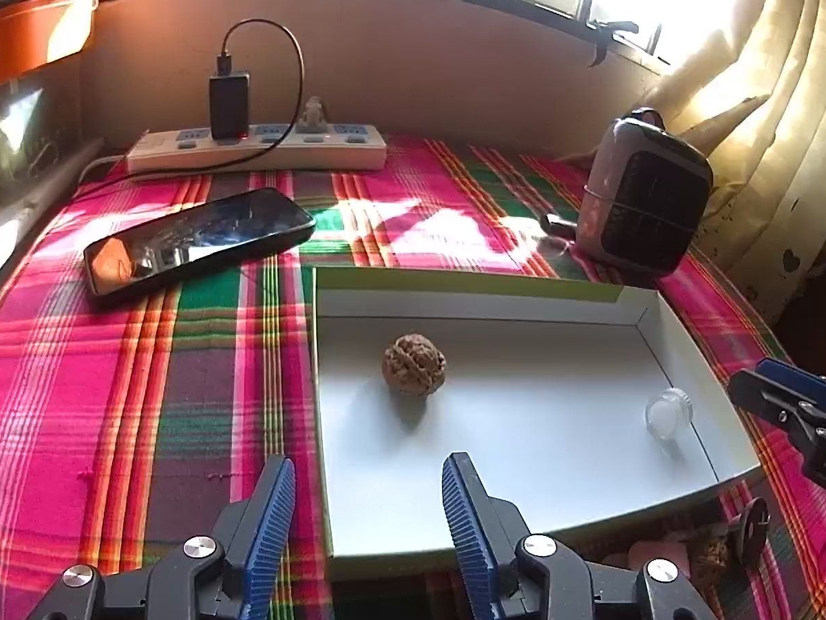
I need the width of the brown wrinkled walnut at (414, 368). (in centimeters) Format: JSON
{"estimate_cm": 2.9}
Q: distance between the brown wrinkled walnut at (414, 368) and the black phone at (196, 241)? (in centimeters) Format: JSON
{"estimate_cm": 17.2}
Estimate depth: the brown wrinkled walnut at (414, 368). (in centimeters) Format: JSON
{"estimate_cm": 19.0}
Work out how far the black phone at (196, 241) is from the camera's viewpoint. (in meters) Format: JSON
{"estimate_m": 0.259}
